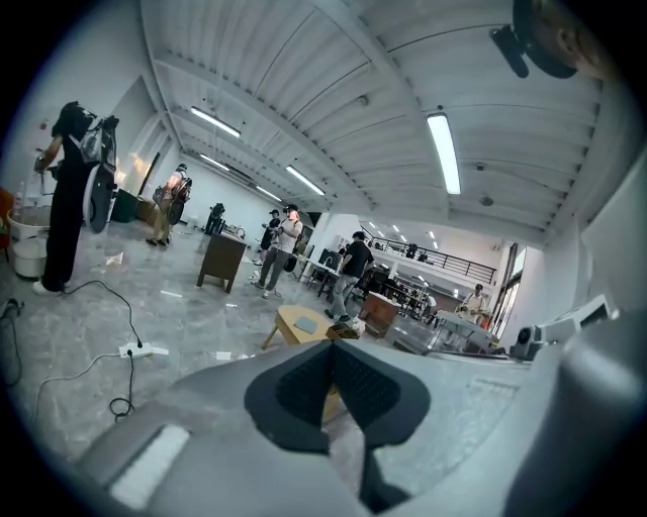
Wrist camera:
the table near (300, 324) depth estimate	1.1 m.
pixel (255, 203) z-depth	5.0 m.
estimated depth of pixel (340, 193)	4.1 m.
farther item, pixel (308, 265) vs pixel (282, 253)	Pixel (308, 265).
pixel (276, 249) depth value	2.5 m.
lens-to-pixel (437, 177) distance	1.7 m.
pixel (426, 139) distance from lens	1.3 m.
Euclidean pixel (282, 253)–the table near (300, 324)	1.6 m.
